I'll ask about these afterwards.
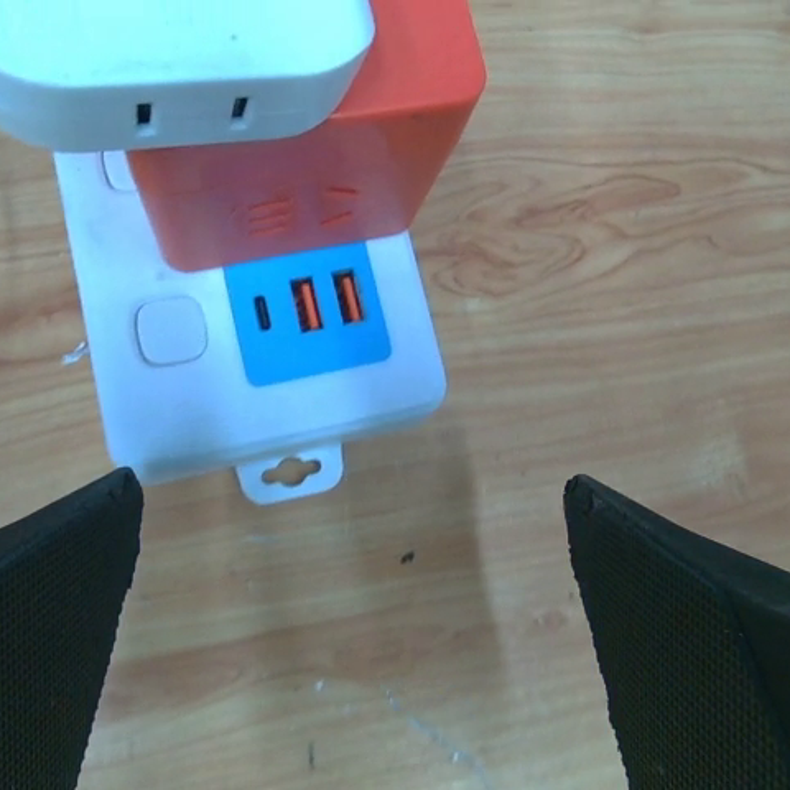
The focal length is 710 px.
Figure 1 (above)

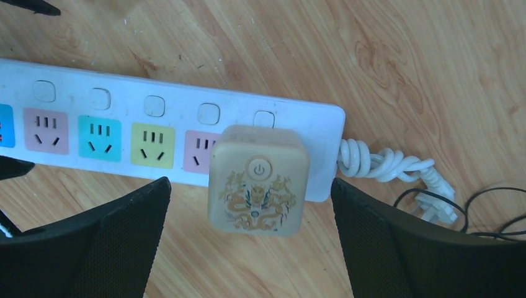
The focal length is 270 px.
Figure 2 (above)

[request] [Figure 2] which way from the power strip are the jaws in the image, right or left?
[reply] right
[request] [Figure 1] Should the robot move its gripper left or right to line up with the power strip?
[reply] left
